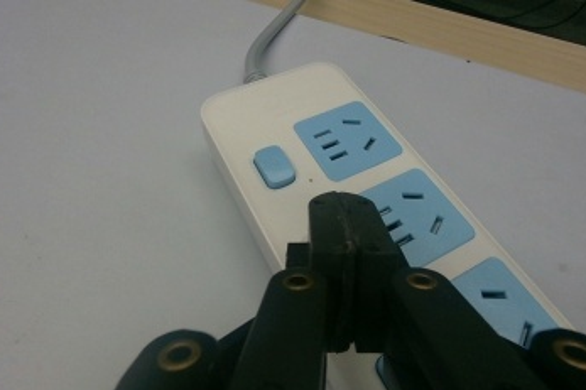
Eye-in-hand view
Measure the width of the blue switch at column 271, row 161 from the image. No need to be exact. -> around 1 centimeter
